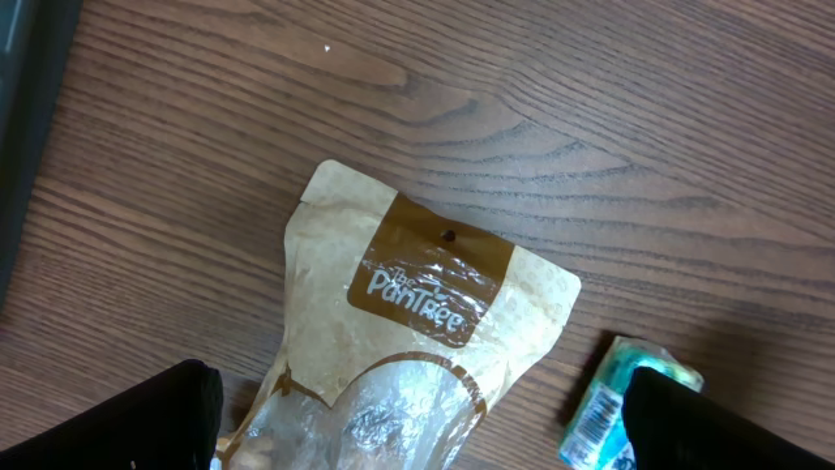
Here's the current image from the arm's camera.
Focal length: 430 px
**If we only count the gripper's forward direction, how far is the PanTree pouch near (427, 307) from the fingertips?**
Estimated 10.8 cm.

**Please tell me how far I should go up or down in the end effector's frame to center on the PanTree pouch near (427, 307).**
Shift 5.6 cm down.

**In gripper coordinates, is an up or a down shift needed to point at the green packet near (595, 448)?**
It's down.

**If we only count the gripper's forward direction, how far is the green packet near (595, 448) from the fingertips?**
Estimated 8.0 cm.

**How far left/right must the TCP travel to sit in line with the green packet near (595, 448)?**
That's 9.4 cm right.

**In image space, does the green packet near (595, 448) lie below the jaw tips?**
Yes.

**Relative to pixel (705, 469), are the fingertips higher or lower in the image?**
In the image, the fingertips appear higher than pixel (705, 469).

